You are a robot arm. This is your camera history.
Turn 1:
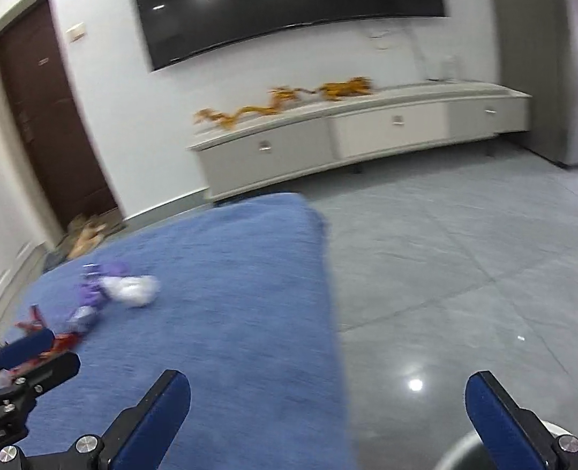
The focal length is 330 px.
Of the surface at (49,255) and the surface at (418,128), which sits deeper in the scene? That would be the surface at (49,255).
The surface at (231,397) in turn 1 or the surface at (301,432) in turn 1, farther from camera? I think the surface at (231,397) in turn 1.
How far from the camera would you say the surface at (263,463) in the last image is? 186 mm, roughly.
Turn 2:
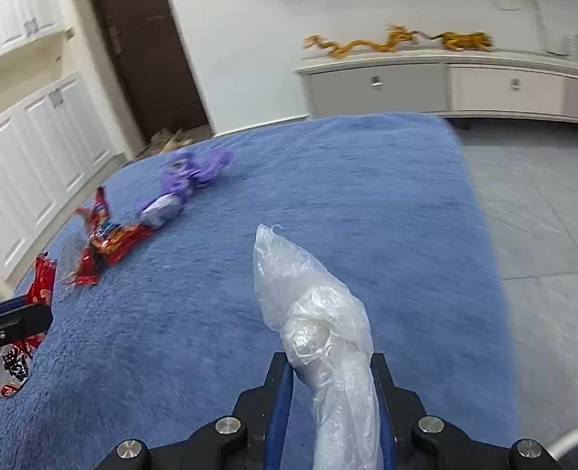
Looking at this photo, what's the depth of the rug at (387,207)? About 258 mm.
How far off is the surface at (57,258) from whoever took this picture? About 386 mm from the camera.
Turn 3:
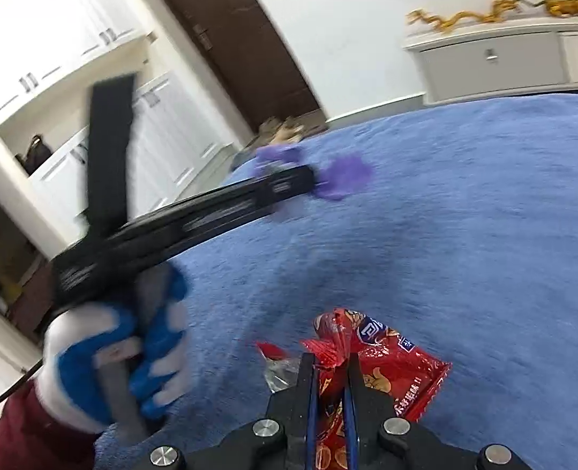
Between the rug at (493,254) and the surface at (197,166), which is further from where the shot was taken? The surface at (197,166) lies farther out.
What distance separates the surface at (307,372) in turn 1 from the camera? Roughly 244 mm from the viewpoint.
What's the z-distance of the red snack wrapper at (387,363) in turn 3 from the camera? Depth: 116 mm.
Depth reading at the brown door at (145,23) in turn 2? It's roughly 1976 mm from the lens.
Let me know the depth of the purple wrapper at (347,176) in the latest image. Approximately 227 mm.
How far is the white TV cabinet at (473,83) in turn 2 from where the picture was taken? I'd say 1182 mm.
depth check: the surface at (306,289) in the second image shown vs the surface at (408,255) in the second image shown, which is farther My answer is the surface at (408,255) in the second image shown.
